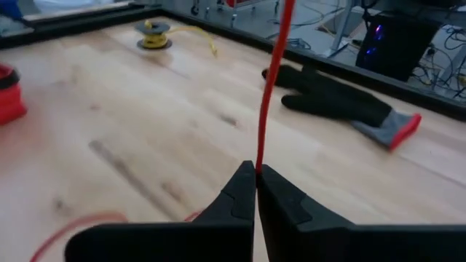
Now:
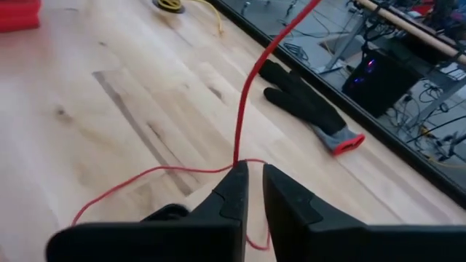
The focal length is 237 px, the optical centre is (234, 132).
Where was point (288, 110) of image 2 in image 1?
[316, 112]
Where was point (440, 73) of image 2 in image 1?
[460, 13]
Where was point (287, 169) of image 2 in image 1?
[342, 188]
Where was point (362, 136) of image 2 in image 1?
[418, 115]
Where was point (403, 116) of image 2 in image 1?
[434, 71]
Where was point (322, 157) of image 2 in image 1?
[377, 156]
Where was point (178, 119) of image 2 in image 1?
[194, 167]
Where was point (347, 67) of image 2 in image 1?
[354, 41]
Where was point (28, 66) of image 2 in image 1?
[18, 160]
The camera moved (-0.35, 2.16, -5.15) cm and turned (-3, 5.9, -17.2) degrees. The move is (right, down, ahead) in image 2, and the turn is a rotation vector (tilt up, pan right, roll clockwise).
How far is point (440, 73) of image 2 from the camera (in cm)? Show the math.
Match in image 1: (460, 13)
Lens distortion: small
With the camera's turn undone = (460, 13) rotated by (3, -5.9, 17.2) degrees = (445, 73)
Shift in x = 445 - 440 = 5 px, too small to triangulate
Depth ~ 198.1 cm
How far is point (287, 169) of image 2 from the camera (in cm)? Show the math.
Match in image 1: (342, 188)
Lens distortion: small
With the camera's turn undone = (342, 188) rotated by (3, -5.9, 17.2) degrees = (295, 198)
Shift in y = 198 - 169 = 29 px
Pixels from centre = 198 - 132 = 66 px
Depth = (focal length * move down - pixels from centre * move ahead) / shift = (237 * 2.16 - 66 * (-5.15)) / 29 = (511.92 - (-339.9)) / 29 = 851.82 / 29 = 29.4 cm
